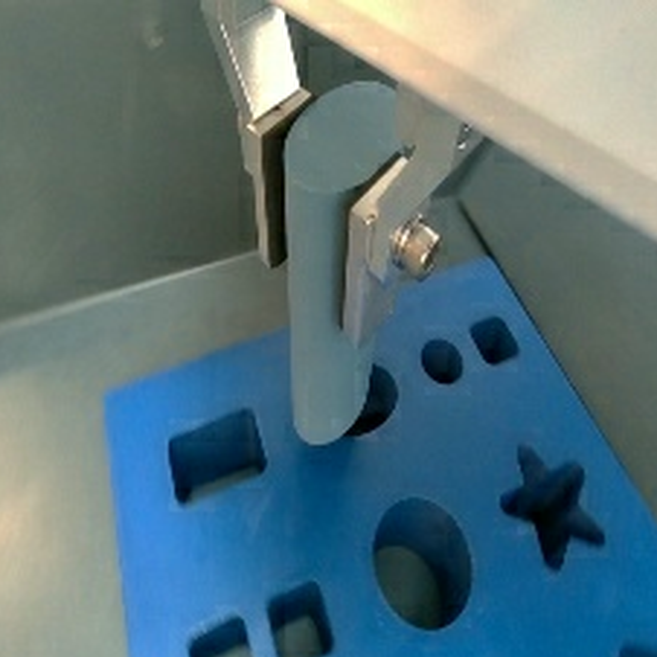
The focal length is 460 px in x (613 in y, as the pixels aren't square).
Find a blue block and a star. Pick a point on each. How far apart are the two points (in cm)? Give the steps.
Blue block: at (234, 530), depth ~ 19.7 cm
Star: at (550, 501), depth ~ 22.8 cm
Difference across the image ~ 15.6 cm
Depth difference = 22.8 - 19.7 = 3.1 cm
Distance = sqrt(difference across the image**2 + depth difference**2) = sqrt(15.6**2 + 3.1**2) = 15.9 cm
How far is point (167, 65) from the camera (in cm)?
26.4
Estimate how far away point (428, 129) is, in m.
0.094
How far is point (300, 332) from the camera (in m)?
0.152
